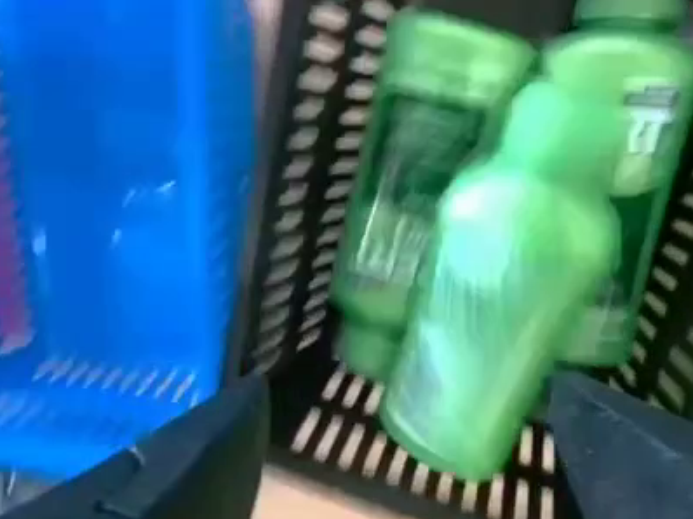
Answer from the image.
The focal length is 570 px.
gripper-frame offset to the bright green bottle at 521,260:
Right 0.8 in, up 0.9 in, forward 0.9 in.
